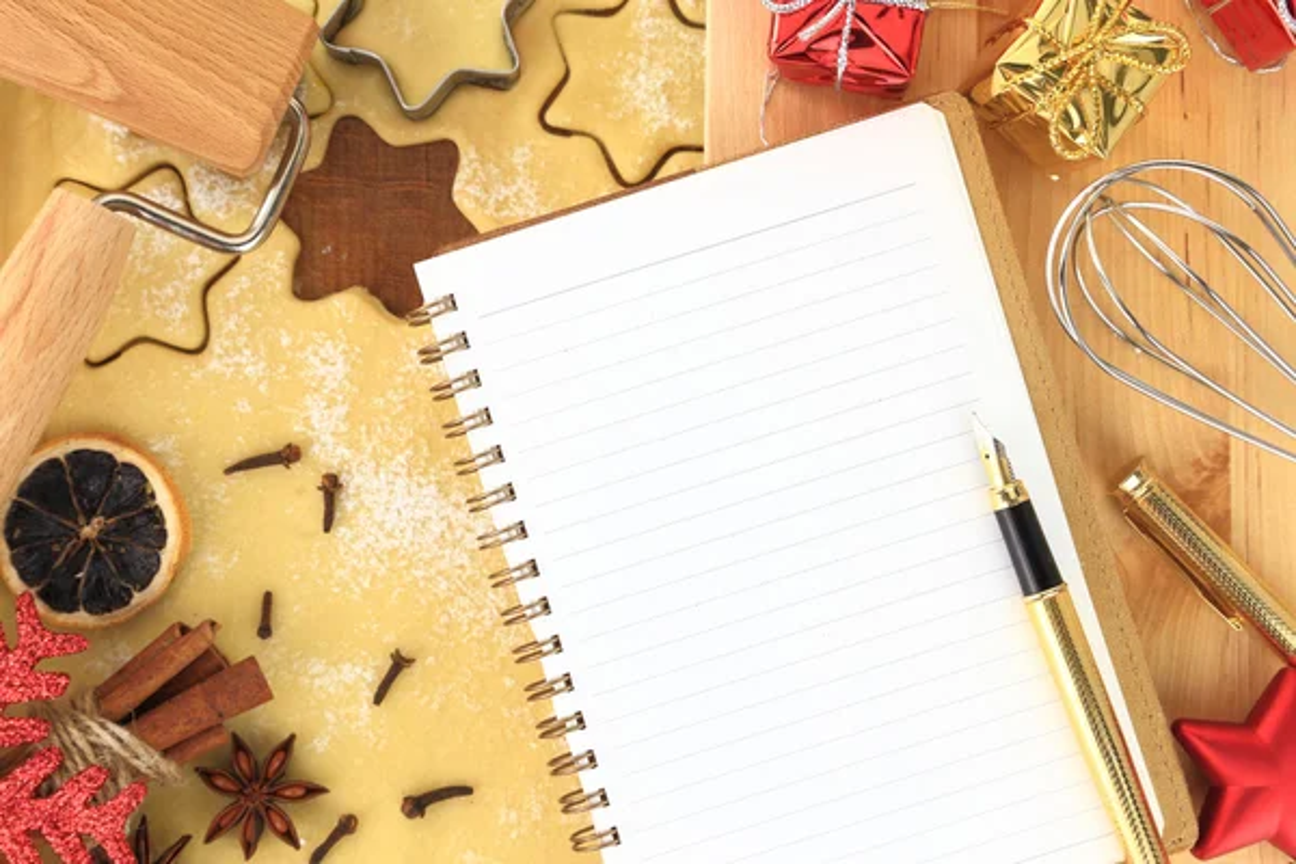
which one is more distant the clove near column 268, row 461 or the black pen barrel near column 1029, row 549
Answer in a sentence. When the clove near column 268, row 461 and the black pen barrel near column 1029, row 549 are compared by camera distance, the farther is the clove.
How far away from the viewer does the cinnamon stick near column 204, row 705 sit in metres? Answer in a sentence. The cinnamon stick near column 204, row 705 has a depth from the camera of 0.494 m.
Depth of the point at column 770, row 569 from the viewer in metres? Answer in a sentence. Looking through the camera, the point at column 770, row 569 is about 0.427 m away.
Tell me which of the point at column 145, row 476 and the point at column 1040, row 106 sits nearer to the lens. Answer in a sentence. Between the point at column 145, row 476 and the point at column 1040, row 106, the lens is nearest to the point at column 1040, row 106.
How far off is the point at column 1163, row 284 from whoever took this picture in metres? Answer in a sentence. The photo places the point at column 1163, row 284 at a depth of 0.437 m.
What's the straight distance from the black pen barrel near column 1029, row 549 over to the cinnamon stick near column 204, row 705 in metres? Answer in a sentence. The black pen barrel near column 1029, row 549 and the cinnamon stick near column 204, row 705 sit about 0.229 m from each other.
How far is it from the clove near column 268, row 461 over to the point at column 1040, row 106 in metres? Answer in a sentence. The real-world distance between the clove near column 268, row 461 and the point at column 1040, row 106 is approximately 0.243 m.
